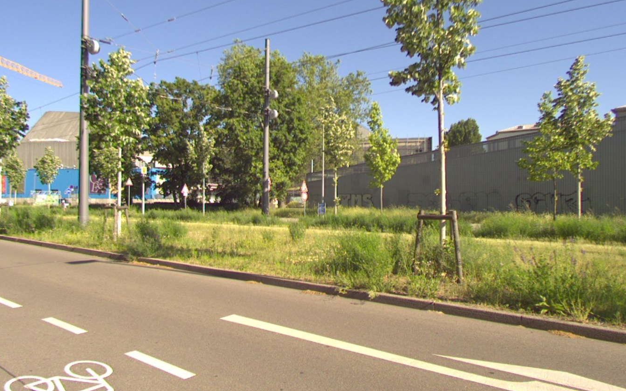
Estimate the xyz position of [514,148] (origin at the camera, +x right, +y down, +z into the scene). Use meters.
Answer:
(15.40, -3.46, 36.43)

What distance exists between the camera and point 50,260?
10.8 meters

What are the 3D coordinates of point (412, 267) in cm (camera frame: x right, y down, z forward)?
(173, 122, 827)

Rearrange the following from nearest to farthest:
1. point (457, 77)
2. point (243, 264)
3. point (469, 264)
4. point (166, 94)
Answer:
point (469, 264)
point (457, 77)
point (243, 264)
point (166, 94)

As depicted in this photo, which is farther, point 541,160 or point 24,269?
point 541,160

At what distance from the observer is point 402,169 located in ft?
141

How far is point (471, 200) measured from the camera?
127ft

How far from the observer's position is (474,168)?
127 ft

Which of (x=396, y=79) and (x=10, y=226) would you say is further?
(x=10, y=226)

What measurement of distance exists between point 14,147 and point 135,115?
9.77 metres

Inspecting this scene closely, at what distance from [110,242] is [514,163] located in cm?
3178

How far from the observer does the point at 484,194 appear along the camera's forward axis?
1493 inches

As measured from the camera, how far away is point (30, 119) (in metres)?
19.9

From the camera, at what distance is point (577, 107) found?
51.1 feet

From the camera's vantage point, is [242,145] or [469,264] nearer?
[469,264]

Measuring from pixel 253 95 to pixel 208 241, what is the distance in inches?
1585

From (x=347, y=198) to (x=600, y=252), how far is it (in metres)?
35.9

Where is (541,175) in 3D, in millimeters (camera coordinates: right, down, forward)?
(13829, -1184, 29033)

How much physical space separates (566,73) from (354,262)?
13.3 m

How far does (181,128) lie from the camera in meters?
56.1

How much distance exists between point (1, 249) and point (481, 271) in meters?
12.7

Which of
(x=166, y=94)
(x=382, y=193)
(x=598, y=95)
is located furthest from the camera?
(x=166, y=94)

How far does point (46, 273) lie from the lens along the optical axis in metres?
8.91
